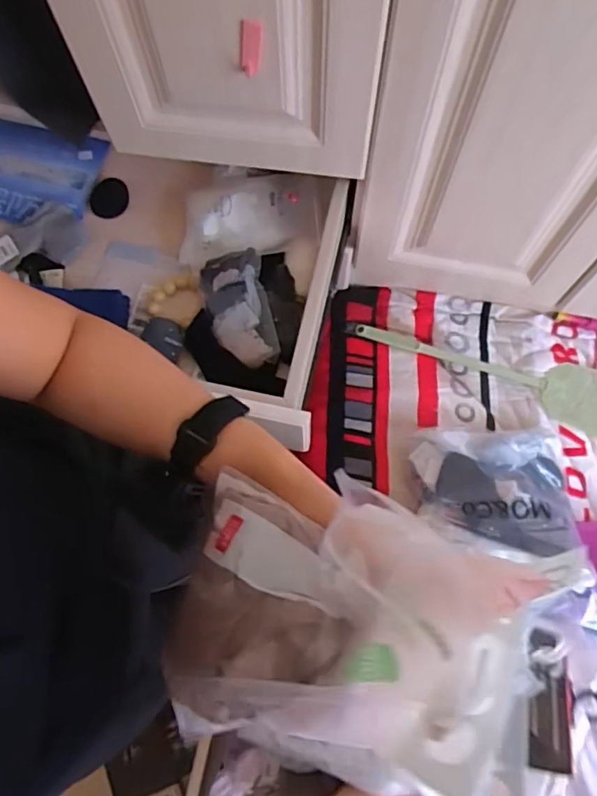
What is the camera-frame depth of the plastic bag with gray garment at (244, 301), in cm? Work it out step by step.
Edge pixels: (229, 253), (255, 369)
Physical span across the view ≈ 17.3 cm
Span in pixels = √((255 − 229)² + (369 − 253)²) = 119 px
Focal length ≈ 550 px
Distance from the camera = focal length × physical span ÷ span in pixels = 550 × 17.3 ÷ 119 = 80.0 cm
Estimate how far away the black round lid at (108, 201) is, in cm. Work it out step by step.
Edge pixels: (108, 177), (108, 219)
Physical span across the view ≈ 7.1 cm
Span in pixels = 219 − 177 = 42 px
Distance from the camera = focal length × physical span ÷ span in pixels = 550 × 7.1 ÷ 42 = 93.0 cm
